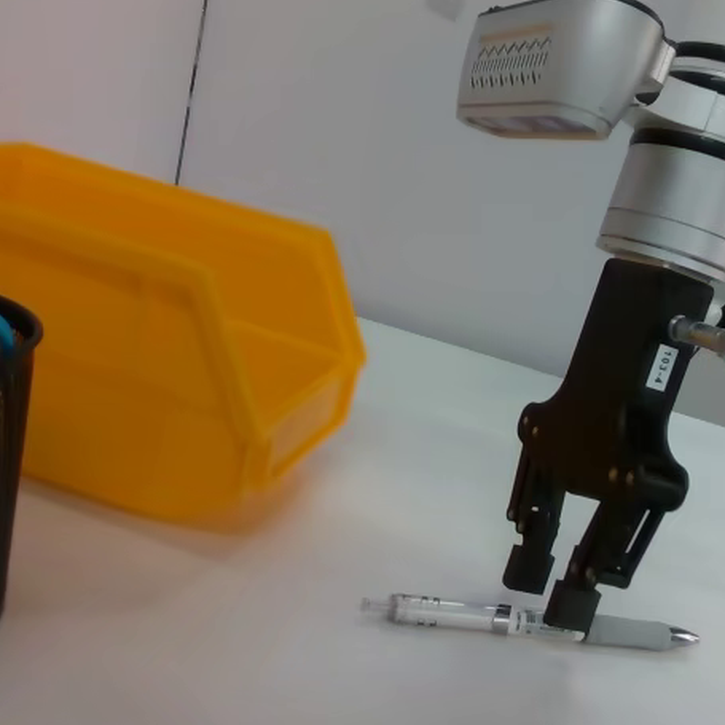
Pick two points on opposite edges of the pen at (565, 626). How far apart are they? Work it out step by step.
True span ≈ 14.8 cm
Edges: (360, 604), (698, 641)
Apparent span = √((698 - 360)² + (641 - 604)²) = 340 px
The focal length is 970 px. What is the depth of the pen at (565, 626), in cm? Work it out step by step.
Distance from the camera = focal length · true span / apparent span = 970 · 14.8 / 340 = 42.2 cm
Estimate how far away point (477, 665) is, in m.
0.376
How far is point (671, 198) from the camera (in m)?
0.342
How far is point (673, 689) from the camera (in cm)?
39.5
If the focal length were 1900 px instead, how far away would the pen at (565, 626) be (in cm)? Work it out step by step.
Distance from the camera = focal length · true span / apparent span = 1900 · 14.8 / 340 = 82.7 cm
